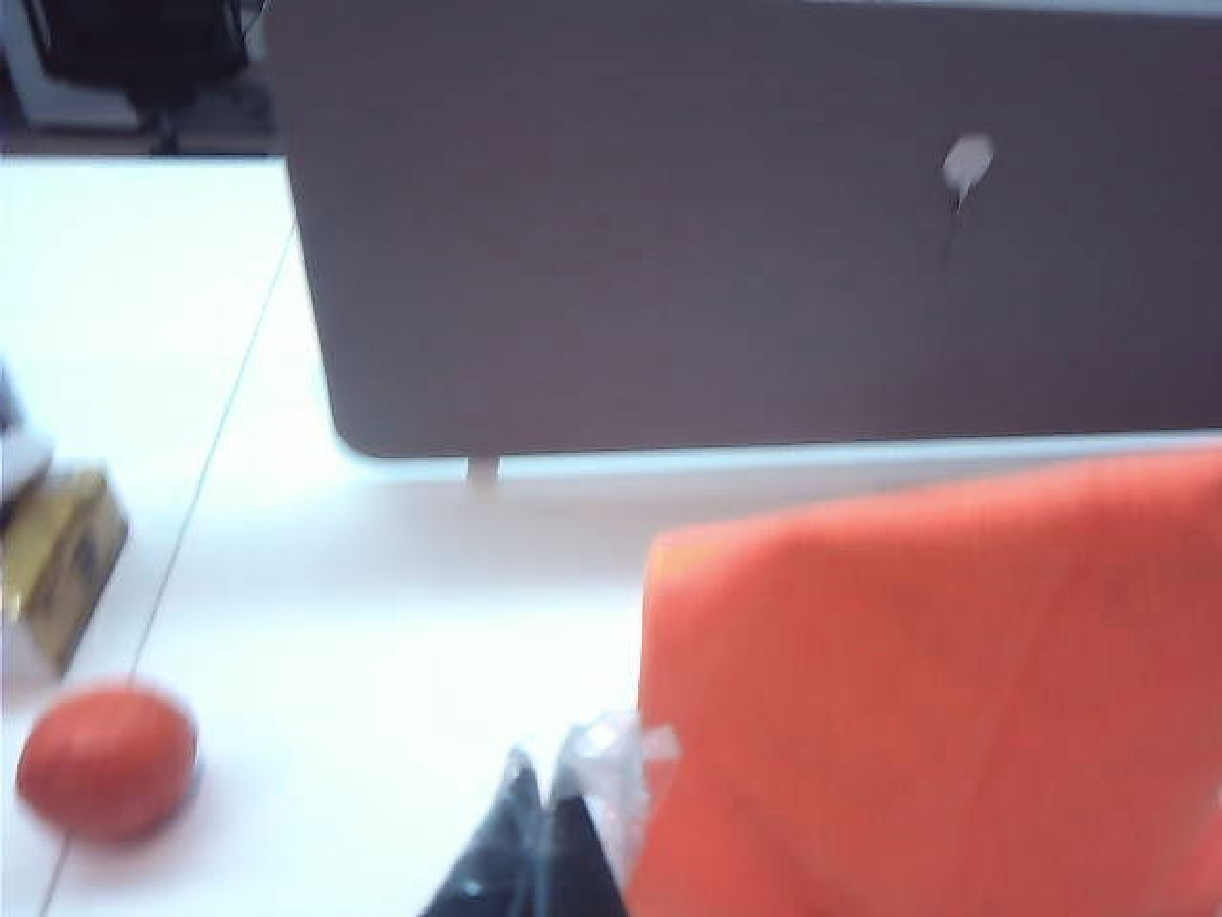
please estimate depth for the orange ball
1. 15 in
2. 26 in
1. 15 in
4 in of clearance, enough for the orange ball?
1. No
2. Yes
2. Yes
